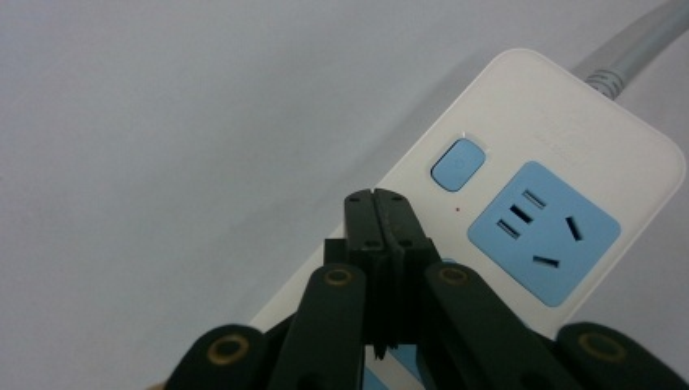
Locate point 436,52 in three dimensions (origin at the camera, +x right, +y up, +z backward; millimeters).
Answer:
(41, 64, -158)

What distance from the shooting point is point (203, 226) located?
154 millimetres

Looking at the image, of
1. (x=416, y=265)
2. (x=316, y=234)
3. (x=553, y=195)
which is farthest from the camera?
(x=316, y=234)

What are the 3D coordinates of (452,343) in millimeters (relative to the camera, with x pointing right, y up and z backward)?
(18, -25, -59)

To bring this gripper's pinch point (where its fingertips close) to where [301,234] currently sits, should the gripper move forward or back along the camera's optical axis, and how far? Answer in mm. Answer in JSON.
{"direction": "forward", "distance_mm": 35}

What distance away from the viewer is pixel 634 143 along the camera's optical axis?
4.42 inches

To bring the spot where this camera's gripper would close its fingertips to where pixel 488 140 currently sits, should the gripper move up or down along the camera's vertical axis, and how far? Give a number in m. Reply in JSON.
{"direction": "up", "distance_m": 0.026}

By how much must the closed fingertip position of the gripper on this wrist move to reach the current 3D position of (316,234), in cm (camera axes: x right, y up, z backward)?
(-2.2, -0.9, -3.5)

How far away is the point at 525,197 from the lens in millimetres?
112

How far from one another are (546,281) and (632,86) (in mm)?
99

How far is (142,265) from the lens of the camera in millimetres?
153

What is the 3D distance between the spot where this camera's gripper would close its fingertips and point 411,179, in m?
0.019

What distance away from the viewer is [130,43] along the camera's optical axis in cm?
17.9

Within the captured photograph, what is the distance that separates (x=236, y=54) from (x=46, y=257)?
0.128 metres

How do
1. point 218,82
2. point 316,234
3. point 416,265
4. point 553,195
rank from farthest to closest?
point 218,82, point 316,234, point 553,195, point 416,265

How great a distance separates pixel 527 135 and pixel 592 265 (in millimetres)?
45

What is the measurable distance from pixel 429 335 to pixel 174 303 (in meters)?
0.120

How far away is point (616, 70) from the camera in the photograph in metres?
0.127

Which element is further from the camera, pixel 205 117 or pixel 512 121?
pixel 205 117

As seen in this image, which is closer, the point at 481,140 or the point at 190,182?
the point at 481,140

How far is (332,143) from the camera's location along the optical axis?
6.13 inches

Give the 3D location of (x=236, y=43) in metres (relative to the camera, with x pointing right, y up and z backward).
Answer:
(-0.053, 0.075, -0.172)

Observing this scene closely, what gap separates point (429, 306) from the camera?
69 millimetres

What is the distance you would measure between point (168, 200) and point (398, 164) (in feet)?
0.347

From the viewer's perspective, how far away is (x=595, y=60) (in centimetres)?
14.9

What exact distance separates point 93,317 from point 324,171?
0.118m

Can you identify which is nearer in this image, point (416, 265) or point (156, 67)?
point (416, 265)
